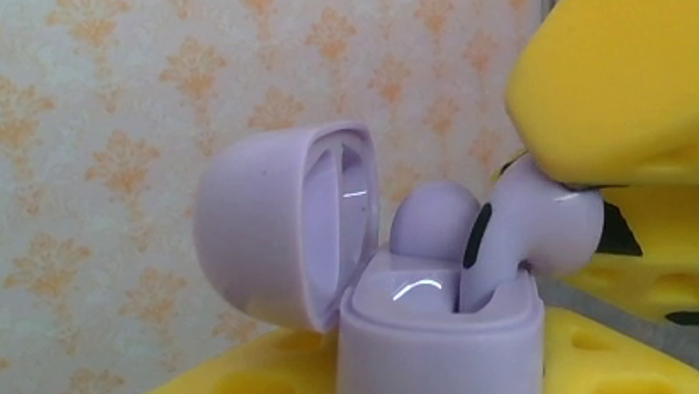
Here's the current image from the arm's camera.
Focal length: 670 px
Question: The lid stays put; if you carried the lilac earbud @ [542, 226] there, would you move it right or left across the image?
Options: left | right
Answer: left

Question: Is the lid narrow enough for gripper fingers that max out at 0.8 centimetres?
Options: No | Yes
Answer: No

